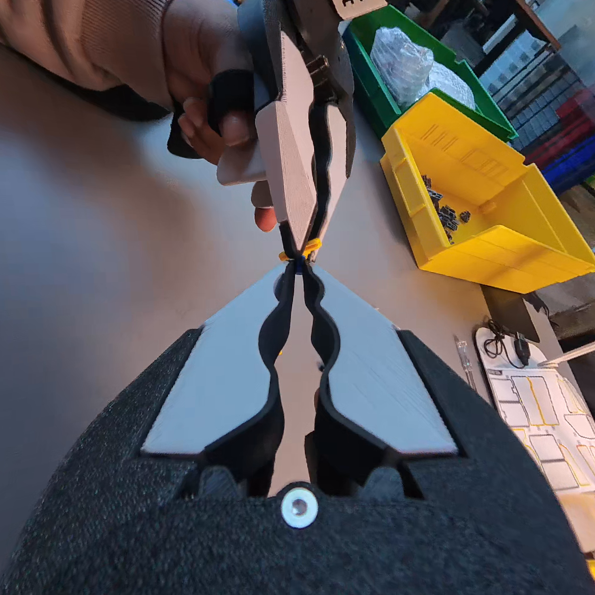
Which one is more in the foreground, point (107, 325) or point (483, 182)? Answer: Point (107, 325).
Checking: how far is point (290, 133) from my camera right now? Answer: 14.1 cm.
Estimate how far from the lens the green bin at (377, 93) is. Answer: 48.2 cm.
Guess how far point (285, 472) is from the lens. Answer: 20.3 cm.
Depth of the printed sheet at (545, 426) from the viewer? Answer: 35.5 cm.
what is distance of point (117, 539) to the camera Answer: 4.9 cm.
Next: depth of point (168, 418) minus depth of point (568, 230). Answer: -41.9 cm.
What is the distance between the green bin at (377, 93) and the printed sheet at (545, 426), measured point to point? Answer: 48.8 cm.
